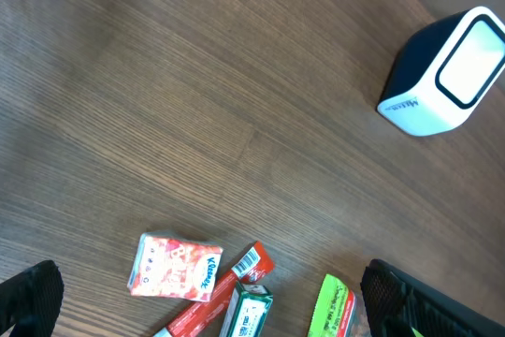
Along the line the hand is pointing, how far ahead of the fingertips does the white barcode scanner lie?
[a] 12.5 centimeters
[b] 27.1 centimeters
-> [b] 27.1 centimeters
Exercise: find the lateral displacement from the fingertips to the white barcode scanner.
[a] 25.6 centimeters to the right
[b] 25.6 centimeters to the left
-> [a] 25.6 centimeters to the right
Along the approach direction, how far is the small green box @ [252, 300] past the fingertips?
[a] 12.8 centimeters
[b] 7.6 centimeters
[c] 4.5 centimeters
-> [a] 12.8 centimeters
How far should the hand move laterally to line up with the small green box?
[a] 3.6 centimeters to the right
[b] 3.6 centimeters to the left
-> [a] 3.6 centimeters to the right
